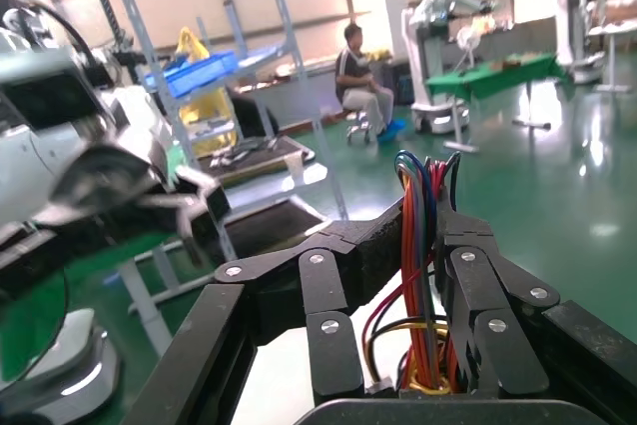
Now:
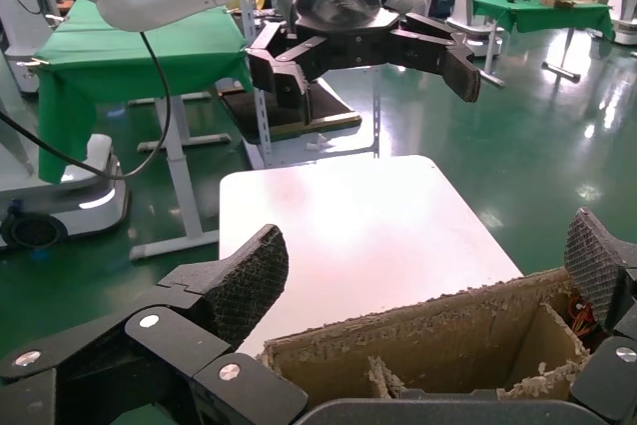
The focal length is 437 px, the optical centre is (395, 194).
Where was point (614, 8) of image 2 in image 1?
[563, 54]
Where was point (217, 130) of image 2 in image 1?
[205, 271]
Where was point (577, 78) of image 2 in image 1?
[548, 126]
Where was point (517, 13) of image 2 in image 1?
[470, 84]
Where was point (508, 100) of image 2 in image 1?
[488, 165]
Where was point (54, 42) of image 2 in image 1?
hidden
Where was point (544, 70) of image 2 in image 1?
[515, 127]
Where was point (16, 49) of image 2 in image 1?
hidden
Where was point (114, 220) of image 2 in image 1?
[104, 396]
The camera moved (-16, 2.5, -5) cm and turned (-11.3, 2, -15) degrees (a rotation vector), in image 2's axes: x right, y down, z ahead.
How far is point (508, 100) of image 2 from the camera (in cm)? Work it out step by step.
Match in image 1: (488, 165)
Lens distortion: small
Without the rotation = (488, 165) rotated by (11.3, -2, 15) degrees = (490, 102)
Disparity in x = 490 - 508 = -18 px
Pixels from centre = 490 - 395 = 95 px
Depth = (focal length × move right - pixels from centre × move ahead) / disparity = (437 × (-16) - 95 × (-5)) / (-18) = (-6992 - (-475)) / (-18) = -6517 / (-18) = 362.1 cm
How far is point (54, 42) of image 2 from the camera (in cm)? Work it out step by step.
Match in image 1: hidden, so can't triangulate
Estimated depth ≈ 135.6 cm
